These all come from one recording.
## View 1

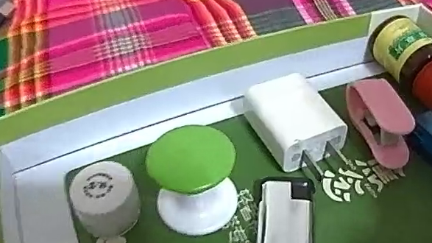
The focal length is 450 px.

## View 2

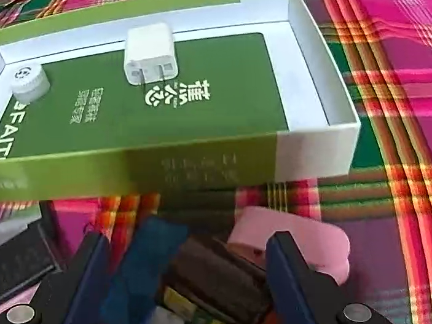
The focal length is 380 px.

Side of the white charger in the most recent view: left.
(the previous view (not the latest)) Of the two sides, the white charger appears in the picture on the right.
